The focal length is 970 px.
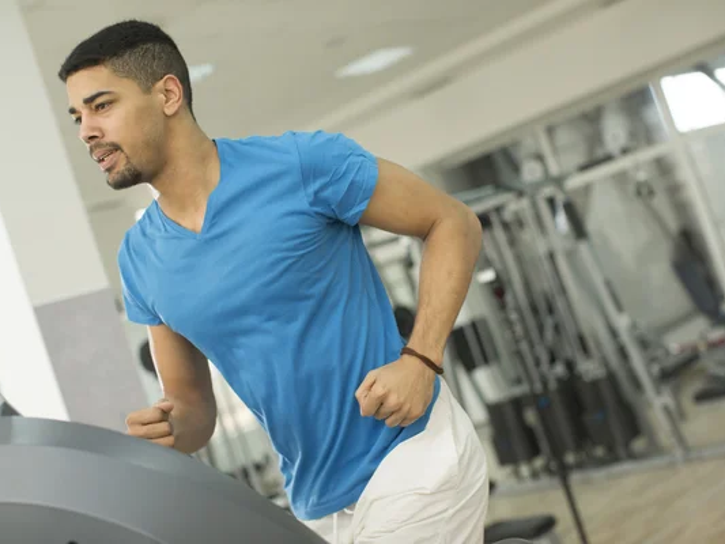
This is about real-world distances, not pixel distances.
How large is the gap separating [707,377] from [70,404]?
539cm

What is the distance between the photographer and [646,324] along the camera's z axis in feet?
29.8

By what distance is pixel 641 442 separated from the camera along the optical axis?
6.89 meters

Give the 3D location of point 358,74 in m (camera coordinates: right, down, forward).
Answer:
(-0.03, -1.61, 7.86)

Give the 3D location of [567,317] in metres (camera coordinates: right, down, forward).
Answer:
(1.40, 0.31, 6.60)

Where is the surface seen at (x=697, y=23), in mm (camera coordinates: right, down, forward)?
(2561, -1900, 7414)

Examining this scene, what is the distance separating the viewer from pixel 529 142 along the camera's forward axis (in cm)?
917

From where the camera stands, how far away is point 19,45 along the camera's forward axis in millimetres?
3216

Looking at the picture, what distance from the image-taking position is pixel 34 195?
10.1 feet

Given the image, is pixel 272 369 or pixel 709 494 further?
pixel 709 494

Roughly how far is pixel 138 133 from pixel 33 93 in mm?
2280

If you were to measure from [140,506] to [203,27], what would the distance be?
516 cm

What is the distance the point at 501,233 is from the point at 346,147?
5188mm

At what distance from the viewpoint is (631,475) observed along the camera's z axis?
6035 millimetres

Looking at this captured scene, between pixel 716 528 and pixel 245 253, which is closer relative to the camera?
pixel 245 253

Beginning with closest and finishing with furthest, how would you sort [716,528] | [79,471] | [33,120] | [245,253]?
[79,471] → [245,253] → [33,120] → [716,528]

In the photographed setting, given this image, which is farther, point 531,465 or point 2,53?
point 531,465

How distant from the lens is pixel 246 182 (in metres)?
1.15

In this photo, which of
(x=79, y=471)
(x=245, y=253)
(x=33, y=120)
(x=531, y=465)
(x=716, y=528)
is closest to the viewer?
(x=79, y=471)

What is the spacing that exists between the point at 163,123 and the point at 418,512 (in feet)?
1.77

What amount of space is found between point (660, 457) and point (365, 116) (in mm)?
4569

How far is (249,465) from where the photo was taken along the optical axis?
486 cm

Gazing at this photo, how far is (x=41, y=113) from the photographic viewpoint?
3.17 metres
